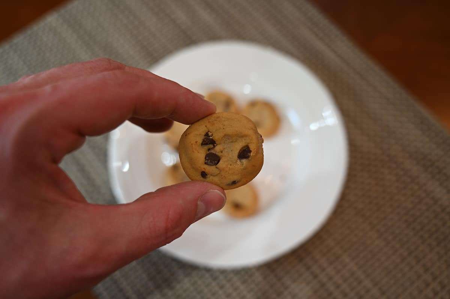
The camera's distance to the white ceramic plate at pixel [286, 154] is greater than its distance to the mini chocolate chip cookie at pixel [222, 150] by sixteen centimetres.
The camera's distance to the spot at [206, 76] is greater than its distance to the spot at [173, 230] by eighteen centimetres.
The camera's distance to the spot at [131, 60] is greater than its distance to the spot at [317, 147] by six centimetres.
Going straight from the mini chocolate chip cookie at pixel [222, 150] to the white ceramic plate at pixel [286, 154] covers seventeen centimetres.
